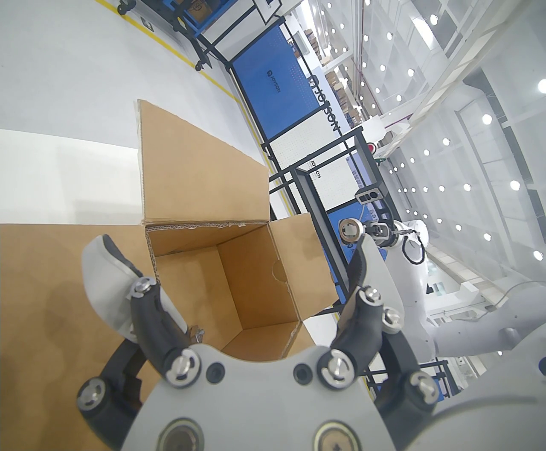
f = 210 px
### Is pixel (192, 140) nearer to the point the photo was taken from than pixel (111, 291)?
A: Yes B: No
B

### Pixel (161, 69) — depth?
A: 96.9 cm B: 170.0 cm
B

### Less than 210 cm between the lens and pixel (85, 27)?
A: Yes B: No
A

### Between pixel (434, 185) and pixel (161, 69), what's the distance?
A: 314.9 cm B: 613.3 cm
B

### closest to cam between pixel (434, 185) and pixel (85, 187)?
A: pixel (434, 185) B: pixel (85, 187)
B

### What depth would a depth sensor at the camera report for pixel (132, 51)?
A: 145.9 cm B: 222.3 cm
A

